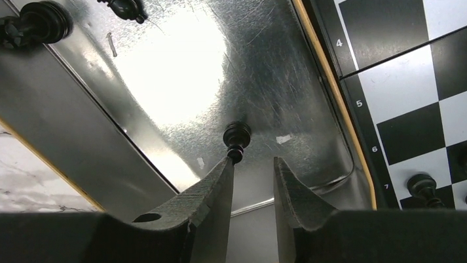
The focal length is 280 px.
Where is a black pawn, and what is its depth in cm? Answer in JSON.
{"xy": [420, 183], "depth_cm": 16.4}
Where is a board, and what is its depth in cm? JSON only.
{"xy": [430, 28], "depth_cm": 12.0}
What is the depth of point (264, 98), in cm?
15.3
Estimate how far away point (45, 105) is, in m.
0.12
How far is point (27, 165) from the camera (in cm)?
18.2
